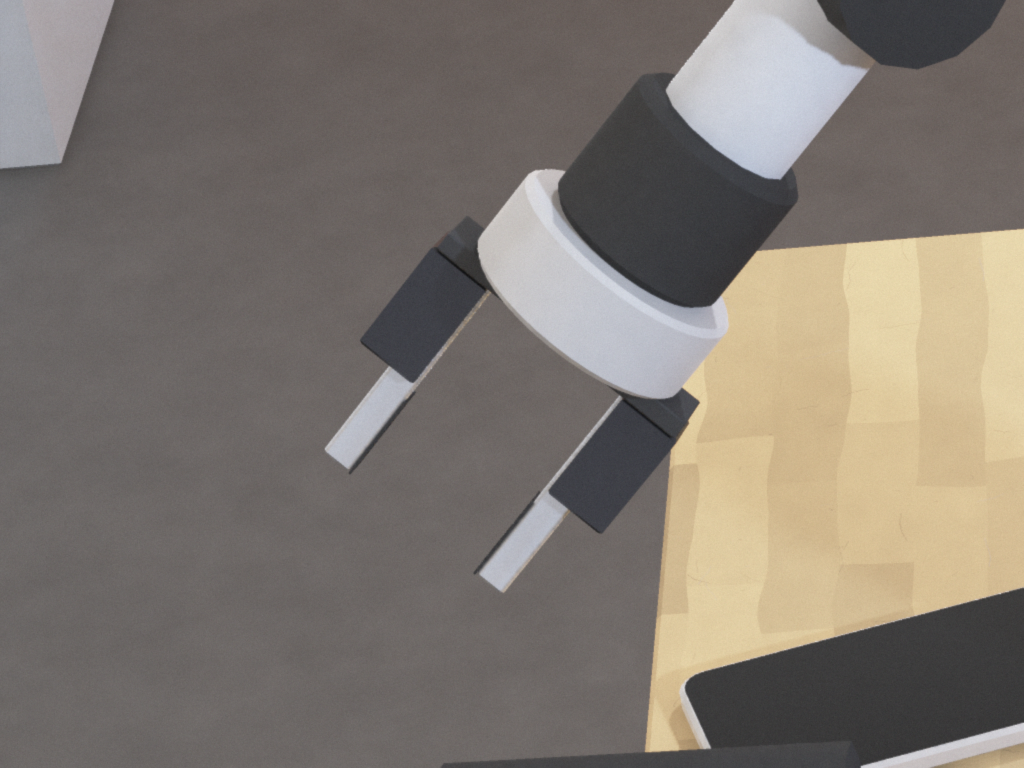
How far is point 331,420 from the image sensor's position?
2994 mm

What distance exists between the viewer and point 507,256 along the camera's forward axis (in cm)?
117.6

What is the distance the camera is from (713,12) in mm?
3411

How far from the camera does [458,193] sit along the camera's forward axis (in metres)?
3.23

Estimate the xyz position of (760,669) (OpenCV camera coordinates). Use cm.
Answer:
(8.6, 9.9, 147.1)

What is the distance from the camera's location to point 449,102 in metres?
3.35

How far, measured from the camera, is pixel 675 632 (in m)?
1.51

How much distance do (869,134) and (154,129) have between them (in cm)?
58.4

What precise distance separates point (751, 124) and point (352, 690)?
1601mm

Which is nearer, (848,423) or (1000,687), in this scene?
(1000,687)

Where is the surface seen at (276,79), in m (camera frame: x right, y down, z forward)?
(-0.191, -0.247, 3.426)

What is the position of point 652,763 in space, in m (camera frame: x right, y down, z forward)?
(0.031, 0.083, 0.922)

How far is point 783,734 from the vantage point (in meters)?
1.44

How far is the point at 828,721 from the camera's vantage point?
1441 mm

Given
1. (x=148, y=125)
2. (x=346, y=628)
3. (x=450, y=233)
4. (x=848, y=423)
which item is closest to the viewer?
(x=450, y=233)

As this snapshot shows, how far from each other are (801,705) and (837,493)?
0.14 m

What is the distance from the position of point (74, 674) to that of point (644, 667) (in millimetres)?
382

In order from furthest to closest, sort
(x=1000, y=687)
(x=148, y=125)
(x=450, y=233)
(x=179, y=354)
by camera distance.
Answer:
(x=148, y=125), (x=179, y=354), (x=1000, y=687), (x=450, y=233)

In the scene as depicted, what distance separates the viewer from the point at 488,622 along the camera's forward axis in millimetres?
2765

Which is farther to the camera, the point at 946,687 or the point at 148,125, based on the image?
the point at 148,125

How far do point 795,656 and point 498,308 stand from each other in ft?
5.32

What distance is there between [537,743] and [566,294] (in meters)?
1.51
